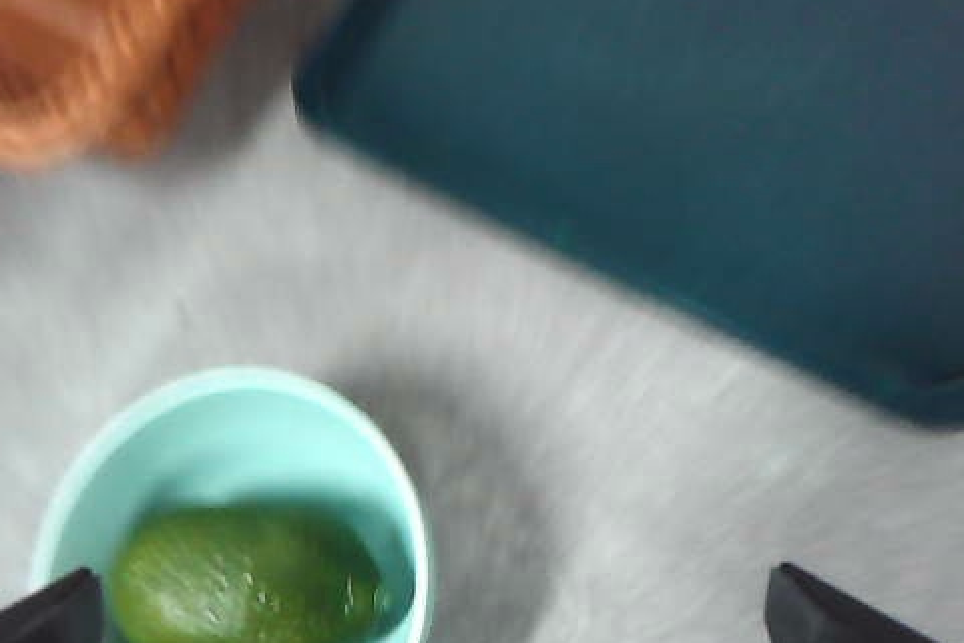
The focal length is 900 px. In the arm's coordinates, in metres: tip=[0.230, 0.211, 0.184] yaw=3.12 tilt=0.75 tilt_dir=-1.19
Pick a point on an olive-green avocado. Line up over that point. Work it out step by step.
Olive-green avocado: at (250, 593)
Spot straight below the gripper: (619, 636)
Offset right in the picture ≈ -0.092 m
Offset up in the picture ≈ 0.009 m
Picture right, in the arm's axes = (cos(yaw), sin(yaw)) = (cos(3.12), sin(3.12)) = (-1.000, 0.022)
Picture up, in the arm's axes = (-sin(yaw), cos(yaw)) = (-0.022, -1.000)
Move = offset right × picture right + offset up × picture up = -0.092 × (-1.000, 0.022) + 0.009 × (-0.022, -1.000) = (0.092, -0.011) m
New position = tip + move = (0.230, 0.211) + (0.092, -0.011) = (0.322, 0.200) m
Length of the move = √(0.092² + (-0.011)²) = 0.093 m
Lined up before the move (within 0.02 m)? 0.093 ≥ 0.02, so no
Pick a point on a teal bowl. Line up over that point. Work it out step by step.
Teal bowl: at (219, 451)
Spot straight below the gripper: (619, 636)
Offset right in the picture ≈ -0.119 m
Offset up in the picture ≈ 0.055 m
Picture right, in the arm's axes = (cos(yaw), sin(yaw)) = (cos(3.12), sin(3.12)) = (-1.000, 0.022)
Picture up, in the arm's axes = (-sin(yaw), cos(yaw)) = (-0.022, -1.000)
Move = offset right × picture right + offset up × picture up = -0.119 × (-1.000, 0.022) + 0.055 × (-0.022, -1.000) = (0.118, -0.058) m
New position = tip + move = (0.230, 0.211) + (0.118, -0.058) = (0.348, 0.153) m
Length of the move = √(0.118² + (-0.058)²) = 0.131 m
Lined up before the move (within 0.02 m)? 0.131 ≥ 0.02, so no
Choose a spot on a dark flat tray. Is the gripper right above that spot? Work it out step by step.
Dark flat tray: at (679, 97)
Spot straight below the gripper: (619, 636)
Offset right in the picture ≈ 0.029 m
Offset up in the picture ≈ 0.172 m
Picture right, in the arm's axes = (cos(yaw), sin(yaw)) = (cos(3.12), sin(3.12)) = (-1.000, 0.022)
Picture up, in the arm's axes = (-sin(yaw), cos(yaw)) = (-0.022, -1.000)
Move = offset right × picture right + offset up × picture up = 0.029 × (-1.000, 0.022) + 0.172 × (-0.022, -1.000) = (-0.033, -0.171) m
New position = tip + move = (0.230, 0.211) + (-0.033, -0.171) = (0.197, 0.040) m
Length of the move = √((-0.033)² + (-0.171)²) = 0.174 m
Lined up (within 0.02 m)? 0.174 ≥ 0.02, so no
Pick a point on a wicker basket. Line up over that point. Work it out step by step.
Wicker basket: at (35, 37)
Spot straight below the gripper: (619, 636)
Offset right in the picture ≈ -0.231 m
Offset up in the picture ≈ 0.246 m
Picture right, in the arm's axes = (cos(yaw), sin(yaw)) = (cos(3.12), sin(3.12)) = (-1.000, 0.022)
Picture up, in the arm's axes = (-sin(yaw), cos(yaw)) = (-0.022, -1.000)
Move = offset right × picture right + offset up × picture up = -0.231 × (-1.000, 0.022) + 0.246 × (-0.022, -1.000) = (0.226, -0.251) m
New position = tip + move = (0.230, 0.211) + (0.226, -0.251) = (0.456, -0.040) m
Length of the move = √(0.226² + (-0.251)²) = 0.338 m
Lined up before the move (within 0.02 m)? 0.338 ≥ 0.02, so no
